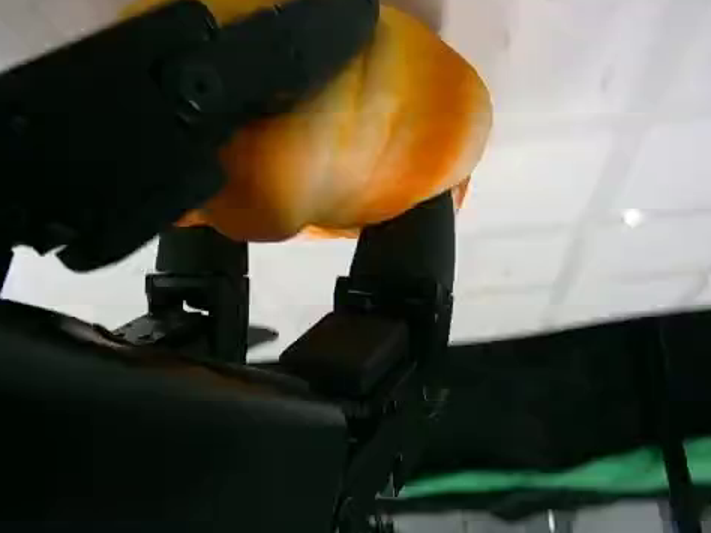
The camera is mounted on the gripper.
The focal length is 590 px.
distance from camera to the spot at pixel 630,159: 9.3 inches.
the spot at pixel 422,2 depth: 6.3 inches.
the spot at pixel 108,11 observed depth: 6.2 inches.
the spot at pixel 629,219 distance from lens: 11.3 inches.
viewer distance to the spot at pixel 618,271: 13.9 inches.
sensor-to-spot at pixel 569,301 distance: 15.8 inches.
